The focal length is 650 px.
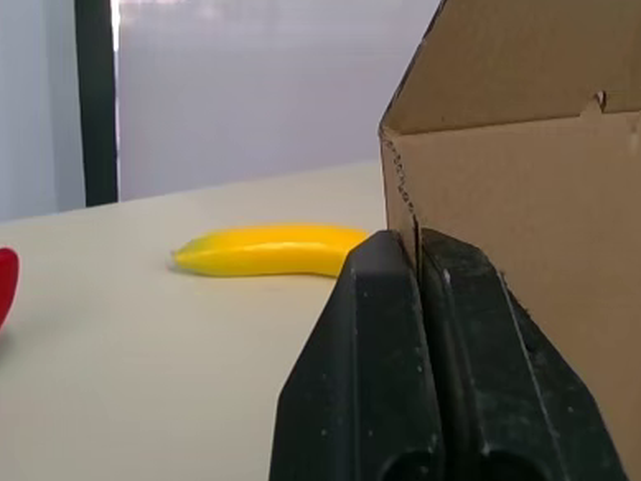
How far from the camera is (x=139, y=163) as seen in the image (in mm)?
792

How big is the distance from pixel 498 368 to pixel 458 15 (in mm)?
62

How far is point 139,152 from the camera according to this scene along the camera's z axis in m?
0.785

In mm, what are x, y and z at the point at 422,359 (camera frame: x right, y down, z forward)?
(10, 12, 66)

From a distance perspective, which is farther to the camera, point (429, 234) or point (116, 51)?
point (116, 51)

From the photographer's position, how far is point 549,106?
0.459 feet

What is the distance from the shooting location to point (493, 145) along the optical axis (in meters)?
0.135

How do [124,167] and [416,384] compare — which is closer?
[416,384]

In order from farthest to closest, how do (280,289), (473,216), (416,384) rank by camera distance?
1. (280,289)
2. (473,216)
3. (416,384)

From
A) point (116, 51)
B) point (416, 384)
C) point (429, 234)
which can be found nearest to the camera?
point (416, 384)

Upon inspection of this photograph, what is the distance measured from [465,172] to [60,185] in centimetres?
68.5

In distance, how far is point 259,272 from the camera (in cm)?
48.6

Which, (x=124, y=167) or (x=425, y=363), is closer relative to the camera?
(x=425, y=363)

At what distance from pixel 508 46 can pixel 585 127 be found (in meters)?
0.047

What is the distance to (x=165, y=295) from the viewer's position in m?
0.452

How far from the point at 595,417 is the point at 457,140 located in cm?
7.5

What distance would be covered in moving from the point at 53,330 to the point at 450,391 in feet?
1.274

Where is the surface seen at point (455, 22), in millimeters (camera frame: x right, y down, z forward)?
(22, -36, 104)

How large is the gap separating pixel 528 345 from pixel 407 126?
0.059 meters

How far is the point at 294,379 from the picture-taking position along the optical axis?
6.9cm

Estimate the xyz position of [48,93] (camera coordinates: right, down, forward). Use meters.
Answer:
(-0.285, -0.155, 0.687)

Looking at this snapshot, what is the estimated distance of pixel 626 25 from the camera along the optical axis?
0.141 m

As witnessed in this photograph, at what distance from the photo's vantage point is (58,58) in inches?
26.44
